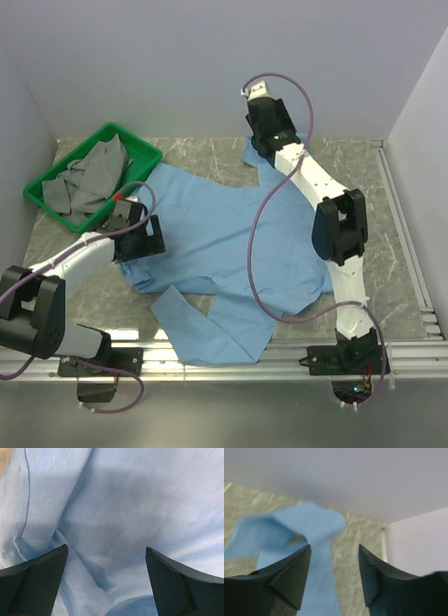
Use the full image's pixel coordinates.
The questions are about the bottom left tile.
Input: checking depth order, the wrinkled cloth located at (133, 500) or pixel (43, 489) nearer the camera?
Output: Pixel (43, 489).
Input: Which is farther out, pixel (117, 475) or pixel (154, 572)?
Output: Pixel (117, 475).
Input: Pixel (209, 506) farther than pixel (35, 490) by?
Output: Around 44mm.
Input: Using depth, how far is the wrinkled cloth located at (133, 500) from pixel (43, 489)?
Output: Around 95mm.
